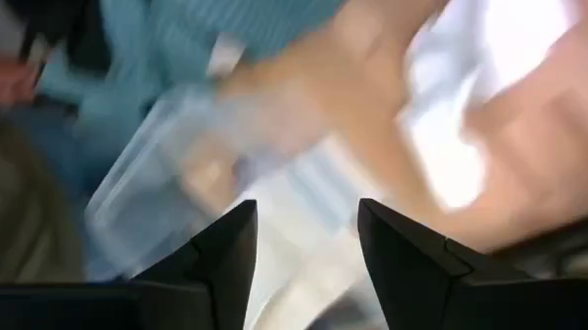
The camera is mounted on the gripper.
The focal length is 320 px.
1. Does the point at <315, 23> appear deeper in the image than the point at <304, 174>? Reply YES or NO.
NO
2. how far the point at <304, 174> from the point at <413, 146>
I'd say 10.8 centimetres.
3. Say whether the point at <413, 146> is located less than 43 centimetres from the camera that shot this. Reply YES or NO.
YES
